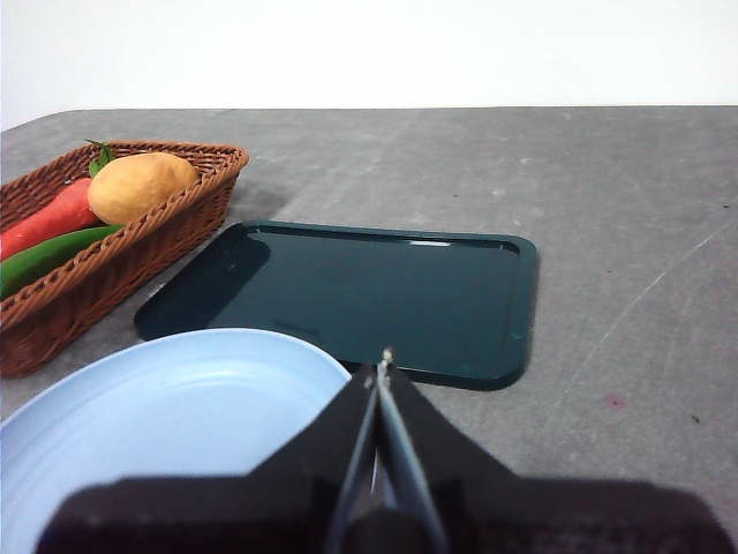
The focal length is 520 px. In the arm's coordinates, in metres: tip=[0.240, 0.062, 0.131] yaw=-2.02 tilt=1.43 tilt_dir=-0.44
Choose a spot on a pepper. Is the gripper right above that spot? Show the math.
Pepper: at (53, 253)
Spot straight below the gripper: below the image
Offset right in the image ≈ -0.245 m
Offset up in the image ≈ 0.243 m
Image right, in the arm's axes = (cos(yaw), sin(yaw)) = (cos(-2.02), sin(-2.02)) = (-0.434, -0.901)
Image up, in the arm's axes = (-sin(yaw), cos(yaw)) = (0.901, -0.434)
Move = offset right * image right + offset up * image up = -0.245 * (-0.434, -0.901) + 0.243 * (0.901, -0.434) = (0.325, 0.115) m
New position = tip + move = (0.240, 0.062) + (0.325, 0.115) = (0.565, 0.177) m
Length of the move = sqrt(0.325^2 + 0.115^2) = 0.345 m
Lined up (within 0.02 m)? 0.345 >= 0.02, so no
